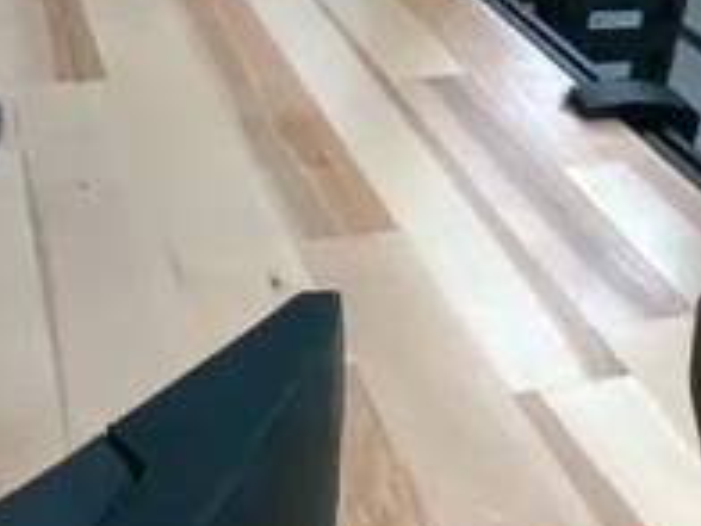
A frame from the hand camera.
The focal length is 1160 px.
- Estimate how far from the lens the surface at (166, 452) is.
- 75 millimeters
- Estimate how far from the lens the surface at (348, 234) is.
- 440 millimeters
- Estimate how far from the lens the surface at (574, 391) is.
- 368 millimeters
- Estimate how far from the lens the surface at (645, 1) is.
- 855 millimeters
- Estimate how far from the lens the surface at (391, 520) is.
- 315 millimeters
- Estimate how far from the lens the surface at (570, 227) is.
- 460 millimeters
